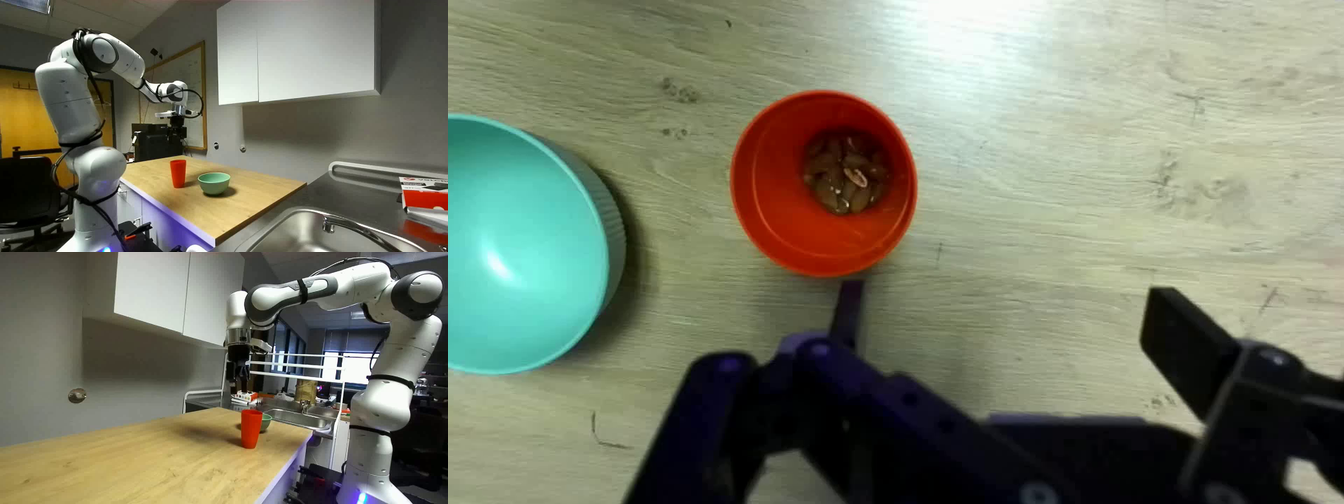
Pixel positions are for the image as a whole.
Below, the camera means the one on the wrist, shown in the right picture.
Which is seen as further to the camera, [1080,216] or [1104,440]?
[1080,216]

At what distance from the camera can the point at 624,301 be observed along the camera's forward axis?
0.365 metres

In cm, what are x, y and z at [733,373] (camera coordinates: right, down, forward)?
(-3.3, 2.4, 10.4)

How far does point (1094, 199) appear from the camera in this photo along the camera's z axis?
13.93 inches

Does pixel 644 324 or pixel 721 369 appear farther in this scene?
pixel 644 324

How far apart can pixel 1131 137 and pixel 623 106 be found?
1.098ft

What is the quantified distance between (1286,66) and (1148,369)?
0.222 m

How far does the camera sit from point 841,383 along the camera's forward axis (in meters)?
0.102

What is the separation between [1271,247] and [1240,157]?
70mm

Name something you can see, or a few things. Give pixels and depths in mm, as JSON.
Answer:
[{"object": "bowl", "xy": [521, 230], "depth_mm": 346}, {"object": "cup", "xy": [771, 200], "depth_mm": 270}]

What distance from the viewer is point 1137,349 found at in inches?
14.84

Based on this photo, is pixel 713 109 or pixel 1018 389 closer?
pixel 713 109

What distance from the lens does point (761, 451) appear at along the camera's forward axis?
0.374 feet

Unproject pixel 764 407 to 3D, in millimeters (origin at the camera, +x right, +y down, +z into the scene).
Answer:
(-28, 33, 110)

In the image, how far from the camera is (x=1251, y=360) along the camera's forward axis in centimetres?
11.4

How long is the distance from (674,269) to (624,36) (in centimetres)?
15.3

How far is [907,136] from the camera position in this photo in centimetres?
34.4

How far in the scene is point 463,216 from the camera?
0.334 metres
